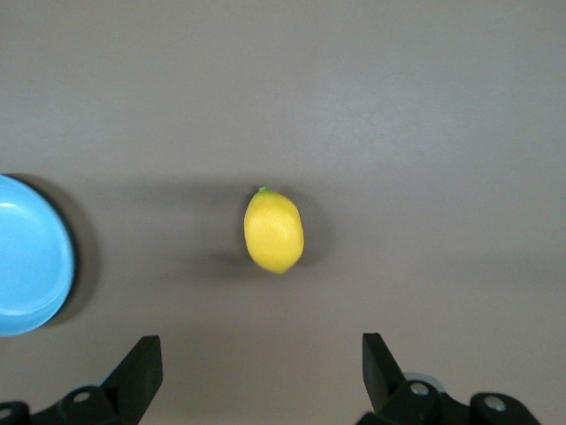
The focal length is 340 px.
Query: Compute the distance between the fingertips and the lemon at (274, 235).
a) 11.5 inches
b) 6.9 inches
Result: b)
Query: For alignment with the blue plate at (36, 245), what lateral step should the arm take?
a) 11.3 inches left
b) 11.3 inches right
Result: a)
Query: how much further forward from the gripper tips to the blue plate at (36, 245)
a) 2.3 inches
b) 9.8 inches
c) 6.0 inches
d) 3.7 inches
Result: b)
